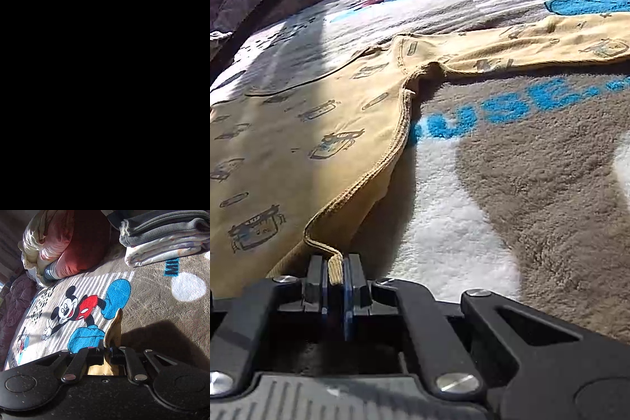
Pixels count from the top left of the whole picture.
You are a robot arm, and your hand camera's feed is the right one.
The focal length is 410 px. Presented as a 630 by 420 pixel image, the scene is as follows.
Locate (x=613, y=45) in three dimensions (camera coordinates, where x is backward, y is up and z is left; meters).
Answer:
(-0.227, 0.096, -0.125)

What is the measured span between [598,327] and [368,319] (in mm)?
66

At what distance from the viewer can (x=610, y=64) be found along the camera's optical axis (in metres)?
0.21

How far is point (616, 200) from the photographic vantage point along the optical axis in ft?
0.46

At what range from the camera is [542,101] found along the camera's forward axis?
0.21m

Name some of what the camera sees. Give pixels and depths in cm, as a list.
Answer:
- Mickey Mouse blanket [592,189]: 15.1 cm
- yellow printed garment [285,144]: 26.6 cm

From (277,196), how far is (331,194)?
0.121 ft

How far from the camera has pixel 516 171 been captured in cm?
17.4

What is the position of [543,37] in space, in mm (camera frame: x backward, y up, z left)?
(-276, 120, -94)

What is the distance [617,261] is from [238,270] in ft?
0.50

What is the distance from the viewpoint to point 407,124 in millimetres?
224

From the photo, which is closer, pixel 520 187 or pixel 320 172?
pixel 520 187

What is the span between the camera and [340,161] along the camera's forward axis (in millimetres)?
222

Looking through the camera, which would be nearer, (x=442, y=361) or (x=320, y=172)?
(x=442, y=361)

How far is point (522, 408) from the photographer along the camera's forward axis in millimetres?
55

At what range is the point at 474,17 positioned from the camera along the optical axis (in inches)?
15.60

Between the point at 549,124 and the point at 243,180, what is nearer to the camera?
the point at 549,124

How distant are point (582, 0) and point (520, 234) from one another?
0.30 m
